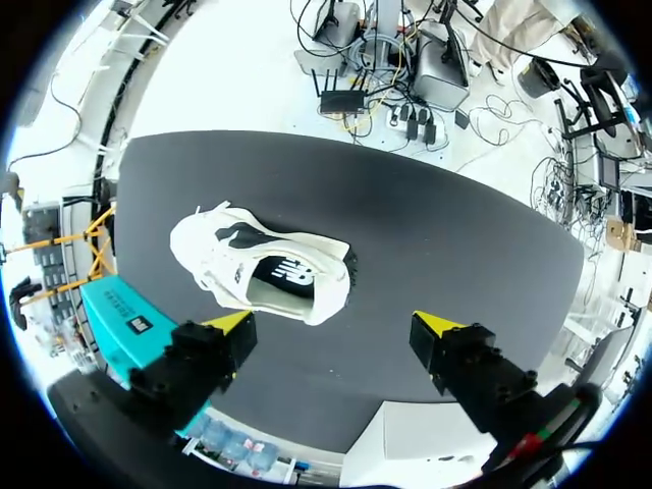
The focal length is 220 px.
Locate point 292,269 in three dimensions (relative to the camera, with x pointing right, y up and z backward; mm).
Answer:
(-46, -36, -261)

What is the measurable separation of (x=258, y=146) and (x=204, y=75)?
158.3 cm

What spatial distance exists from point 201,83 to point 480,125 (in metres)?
1.893

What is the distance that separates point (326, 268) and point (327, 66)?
0.936 metres

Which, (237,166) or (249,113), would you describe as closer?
(237,166)

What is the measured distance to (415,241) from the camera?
0.899 ft

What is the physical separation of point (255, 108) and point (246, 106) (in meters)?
0.076

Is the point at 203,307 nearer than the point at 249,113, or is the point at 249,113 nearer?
the point at 203,307

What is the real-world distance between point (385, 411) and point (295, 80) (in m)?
1.394

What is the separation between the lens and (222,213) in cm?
26.8

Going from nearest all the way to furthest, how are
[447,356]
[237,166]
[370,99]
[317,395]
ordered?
1. [447,356]
2. [237,166]
3. [317,395]
4. [370,99]

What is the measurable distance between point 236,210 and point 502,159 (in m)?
1.320

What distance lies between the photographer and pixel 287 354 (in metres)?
0.326

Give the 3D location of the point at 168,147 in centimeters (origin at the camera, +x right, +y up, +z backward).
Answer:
(-33.4, 19.1, -31.7)

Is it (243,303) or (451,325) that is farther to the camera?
(243,303)

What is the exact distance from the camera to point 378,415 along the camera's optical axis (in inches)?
11.78

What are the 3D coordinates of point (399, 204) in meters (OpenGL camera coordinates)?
(0.091, 0.047, -0.271)

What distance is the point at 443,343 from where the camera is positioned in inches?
2.62

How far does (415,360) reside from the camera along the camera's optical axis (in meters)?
0.294

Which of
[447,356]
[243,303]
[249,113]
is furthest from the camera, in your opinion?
[249,113]

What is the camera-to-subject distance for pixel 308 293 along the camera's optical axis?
0.258 meters

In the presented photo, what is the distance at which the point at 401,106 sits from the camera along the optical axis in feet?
2.579

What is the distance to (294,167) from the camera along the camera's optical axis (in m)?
0.285
